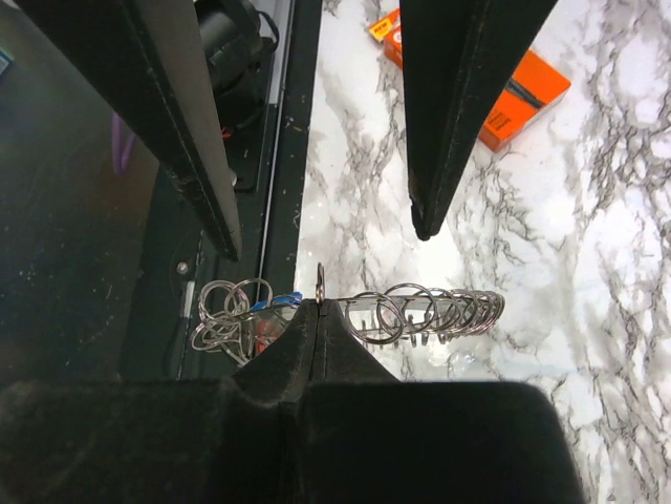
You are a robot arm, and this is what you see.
- What's the distance from my viewpoint to pixel (532,240)? No need to be exact.
- 392 mm
- Which of the two, pixel (401,413) or pixel (123,59), is further from the camera?
- pixel (123,59)
- Pixel (570,473) and pixel (154,99): which is further from the camera?
- pixel (154,99)
- What's the camera depth reading for pixel (532,35)? No need to be exact.
- 77 mm
- What's the range from the camera to pixel (437,124)? No need to be exact.
- 97 mm
- Measure how far pixel (532,240) and pixel (123,59) are from each other. No need to be exact.
- 393 mm
- Estimate the true distance between pixel (570,473) and pixel (532,35). No need to be exact.
- 77 mm
